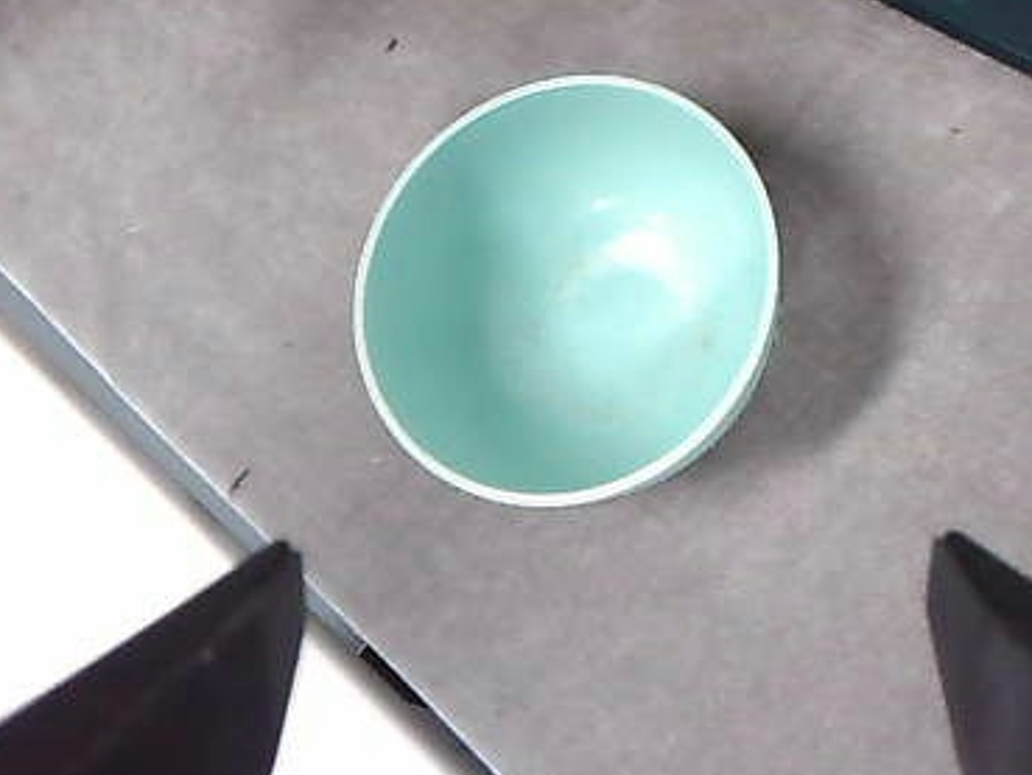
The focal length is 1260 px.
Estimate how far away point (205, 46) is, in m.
0.47
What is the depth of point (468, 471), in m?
0.33
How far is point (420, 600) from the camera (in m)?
0.37
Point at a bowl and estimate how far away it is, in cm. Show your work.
Position in the image: (569, 264)
Edge pixels: (356, 290), (776, 290)
Span in the image = 776 - 356 = 420 px
Actual span ≈ 11.8 cm
Depth = focal length * actual span / span in the image = 1260 * 11.8 / 420 = 35.4 cm
